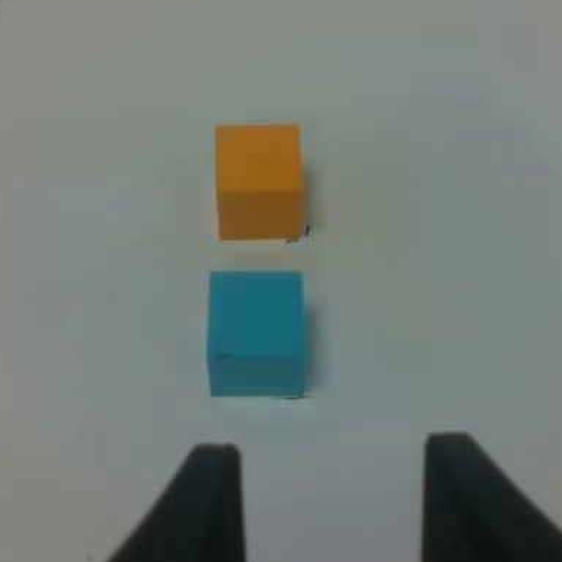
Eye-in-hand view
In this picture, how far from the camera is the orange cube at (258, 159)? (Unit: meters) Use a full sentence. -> Looking through the camera, the orange cube at (258, 159) is about 0.419 metres away.
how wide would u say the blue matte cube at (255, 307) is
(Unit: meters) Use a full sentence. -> To grasp the blue matte cube at (255, 307), the gripper must open about 0.040 metres.
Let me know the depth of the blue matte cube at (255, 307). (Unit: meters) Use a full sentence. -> The blue matte cube at (255, 307) appears at a camera distance of 0.372 metres.
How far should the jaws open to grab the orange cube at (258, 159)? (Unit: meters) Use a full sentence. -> The real-world width of the orange cube at (258, 159) is close to 0.040 metres.
